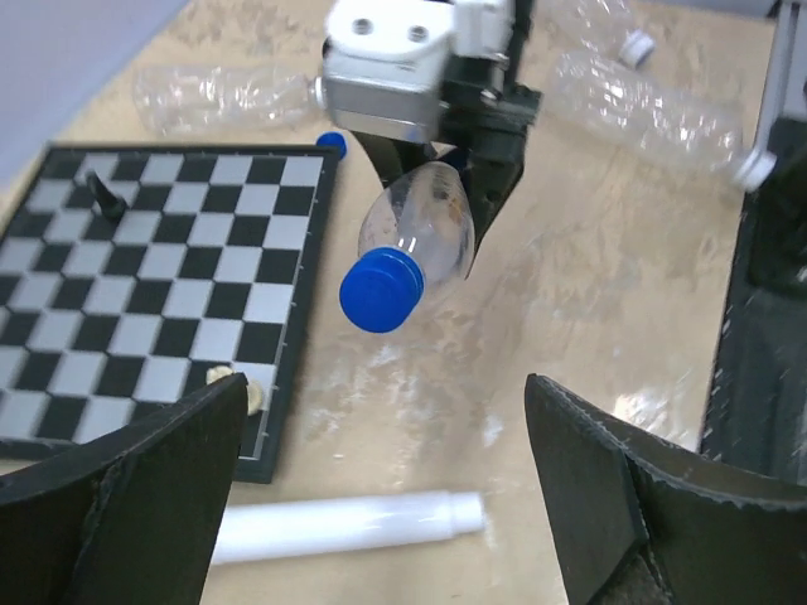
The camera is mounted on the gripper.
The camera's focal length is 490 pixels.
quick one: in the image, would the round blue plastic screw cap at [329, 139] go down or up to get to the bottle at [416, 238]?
Down.

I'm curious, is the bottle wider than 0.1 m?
No.

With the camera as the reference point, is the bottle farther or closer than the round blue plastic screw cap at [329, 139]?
Closer.

